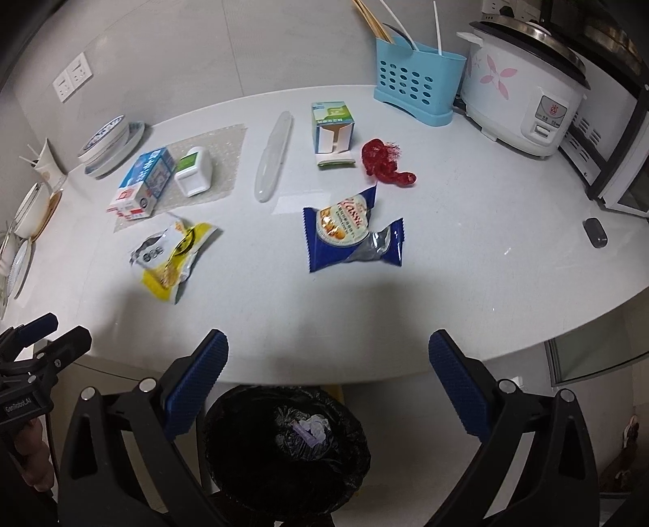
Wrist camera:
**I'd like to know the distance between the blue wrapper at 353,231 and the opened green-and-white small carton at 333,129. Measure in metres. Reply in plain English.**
Going straight from the blue wrapper at 353,231 to the opened green-and-white small carton at 333,129 covers 0.155 metres.

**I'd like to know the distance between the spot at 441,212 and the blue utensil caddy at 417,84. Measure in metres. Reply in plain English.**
Going straight from the spot at 441,212 to the blue utensil caddy at 417,84 covers 0.242 metres.

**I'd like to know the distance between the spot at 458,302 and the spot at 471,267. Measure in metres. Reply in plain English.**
Going straight from the spot at 458,302 to the spot at 471,267 covers 0.043 metres.

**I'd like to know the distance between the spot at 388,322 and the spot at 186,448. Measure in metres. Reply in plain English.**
Going straight from the spot at 388,322 to the spot at 186,448 covers 0.992 metres.

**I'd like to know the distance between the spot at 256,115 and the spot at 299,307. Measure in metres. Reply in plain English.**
Going straight from the spot at 256,115 to the spot at 299,307 covers 0.382 metres.

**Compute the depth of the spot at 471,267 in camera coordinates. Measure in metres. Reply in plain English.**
Looking through the camera, the spot at 471,267 is about 0.226 metres away.

